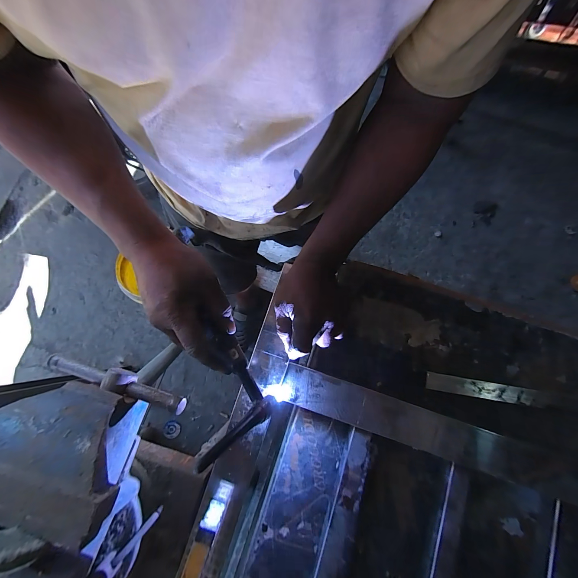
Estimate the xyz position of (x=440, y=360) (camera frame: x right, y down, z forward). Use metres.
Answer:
(0.225, 0.106, 0.404)

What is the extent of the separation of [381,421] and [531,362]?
256mm

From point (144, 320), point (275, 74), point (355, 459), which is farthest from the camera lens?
point (144, 320)

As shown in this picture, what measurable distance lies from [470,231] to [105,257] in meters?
1.581

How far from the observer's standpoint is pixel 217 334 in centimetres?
29.4

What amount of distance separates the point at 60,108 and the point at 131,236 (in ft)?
0.439

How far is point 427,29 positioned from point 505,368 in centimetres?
42.9

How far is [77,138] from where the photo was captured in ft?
0.843

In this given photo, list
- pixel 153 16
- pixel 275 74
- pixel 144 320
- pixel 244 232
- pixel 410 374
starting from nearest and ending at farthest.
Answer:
pixel 153 16 < pixel 275 74 < pixel 410 374 < pixel 244 232 < pixel 144 320

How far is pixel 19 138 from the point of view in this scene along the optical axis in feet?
0.813

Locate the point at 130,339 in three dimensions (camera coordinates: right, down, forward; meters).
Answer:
(-0.656, 0.207, 1.123)

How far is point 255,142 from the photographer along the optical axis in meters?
0.239

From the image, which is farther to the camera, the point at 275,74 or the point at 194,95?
the point at 194,95

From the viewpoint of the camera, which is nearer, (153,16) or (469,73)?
(153,16)

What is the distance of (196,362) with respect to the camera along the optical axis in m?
1.115

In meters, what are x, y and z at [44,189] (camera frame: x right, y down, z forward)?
(-1.094, -0.445, 1.216)

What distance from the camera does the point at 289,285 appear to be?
33.9 centimetres

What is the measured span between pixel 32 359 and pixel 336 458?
129.6 centimetres

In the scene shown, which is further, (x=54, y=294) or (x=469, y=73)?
(x=54, y=294)

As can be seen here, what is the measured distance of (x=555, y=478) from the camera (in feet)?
1.075

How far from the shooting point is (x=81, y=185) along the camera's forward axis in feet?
0.843

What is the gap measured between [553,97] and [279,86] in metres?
1.834

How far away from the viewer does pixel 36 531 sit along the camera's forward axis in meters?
0.192
